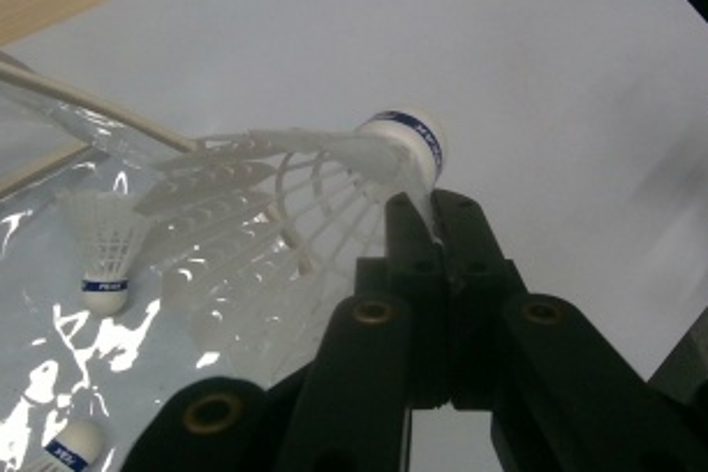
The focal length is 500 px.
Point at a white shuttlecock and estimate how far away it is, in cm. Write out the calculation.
Position in the image: (112, 227)
Endpoints: (103, 194), (123, 303)
Apparent size = √((123 - 103)² + (303 - 194)²) = 111 px
True size ≈ 7.1 cm
Distance = focal length · true size / apparent size = 500 · 7.1 / 111 = 32.0 cm
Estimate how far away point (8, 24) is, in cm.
37.0
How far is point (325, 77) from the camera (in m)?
0.410
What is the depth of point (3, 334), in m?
0.308
